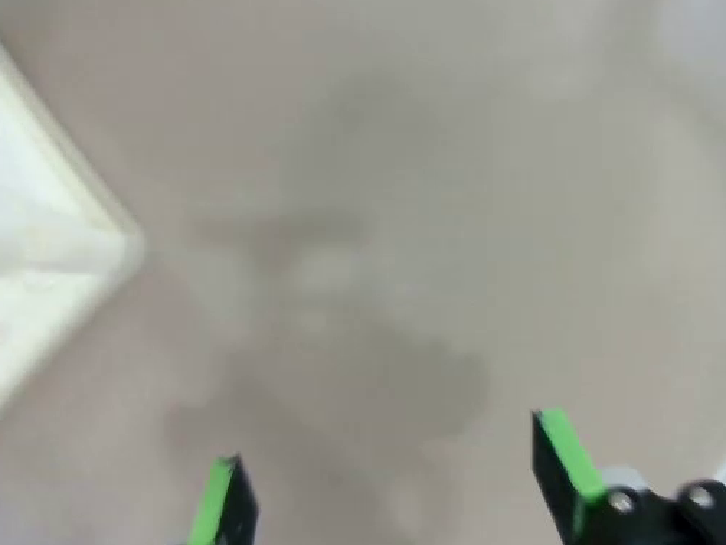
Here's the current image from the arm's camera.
Please compute the straight-line distance between point <258, 404> and point <661, 162>. Give it in cm. Round it. Just the number. -> 27
Please compute the straight-line distance between point <49, 464> and point <504, 120>. Give it in cm. Round it. Just the number. -> 29
Camera-to-point <49, 464> range (cm)? Round it. Just the number. -> 21
So how far away from us is point <442, 377> in this picture (cm)? Round it. Just the number. -> 25
Find the distance between point <319, 343> and the camera. Give it in cm. Round it. Just the number. -> 24
